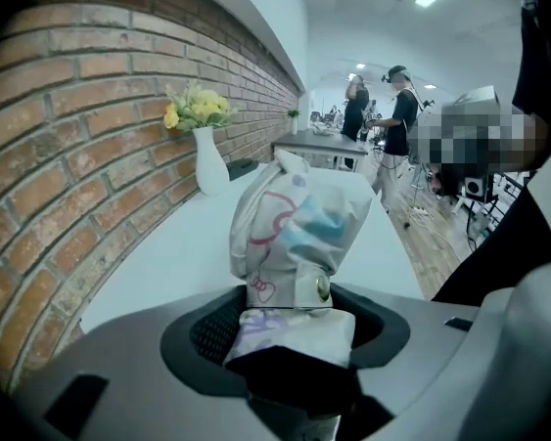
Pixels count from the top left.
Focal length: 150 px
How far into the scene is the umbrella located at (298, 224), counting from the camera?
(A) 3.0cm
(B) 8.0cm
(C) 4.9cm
(B) 8.0cm
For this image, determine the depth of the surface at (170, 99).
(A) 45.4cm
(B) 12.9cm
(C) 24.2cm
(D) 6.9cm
(C) 24.2cm
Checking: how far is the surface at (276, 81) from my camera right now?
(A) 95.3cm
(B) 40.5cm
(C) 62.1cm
(A) 95.3cm
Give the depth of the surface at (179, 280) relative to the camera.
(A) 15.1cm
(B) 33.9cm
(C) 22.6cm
(C) 22.6cm
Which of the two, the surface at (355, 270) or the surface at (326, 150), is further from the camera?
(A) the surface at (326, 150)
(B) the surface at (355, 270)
(A) the surface at (326, 150)
